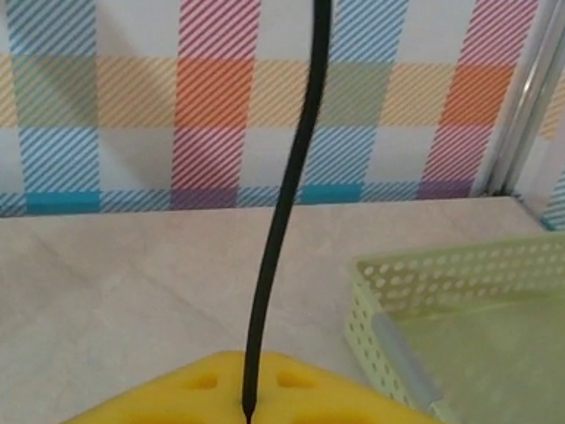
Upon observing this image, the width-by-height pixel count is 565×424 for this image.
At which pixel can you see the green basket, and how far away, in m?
(480, 341), 0.554 m

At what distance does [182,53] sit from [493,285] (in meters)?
0.40

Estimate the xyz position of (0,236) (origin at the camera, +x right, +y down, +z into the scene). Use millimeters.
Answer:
(-290, 26, 575)

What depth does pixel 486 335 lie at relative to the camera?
563mm

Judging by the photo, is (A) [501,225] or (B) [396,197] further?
(B) [396,197]

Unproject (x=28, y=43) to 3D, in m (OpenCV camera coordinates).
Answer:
(-0.260, -0.173, 0.562)

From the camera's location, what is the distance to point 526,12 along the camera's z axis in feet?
2.32

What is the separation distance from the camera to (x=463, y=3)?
675mm

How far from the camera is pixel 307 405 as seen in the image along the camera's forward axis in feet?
0.25

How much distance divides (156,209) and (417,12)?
0.40 meters

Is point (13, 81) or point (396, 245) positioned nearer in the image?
point (13, 81)

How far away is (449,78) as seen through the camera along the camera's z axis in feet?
2.40

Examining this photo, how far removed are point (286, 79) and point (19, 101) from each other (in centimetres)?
30.0

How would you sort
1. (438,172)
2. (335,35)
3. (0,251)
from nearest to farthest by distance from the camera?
1. (0,251)
2. (335,35)
3. (438,172)

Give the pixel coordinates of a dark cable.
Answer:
(254, 370)

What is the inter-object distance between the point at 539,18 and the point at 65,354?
2.154 ft

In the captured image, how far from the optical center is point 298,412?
74 mm

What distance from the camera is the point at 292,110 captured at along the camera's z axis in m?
0.70

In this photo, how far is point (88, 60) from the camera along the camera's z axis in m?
0.59
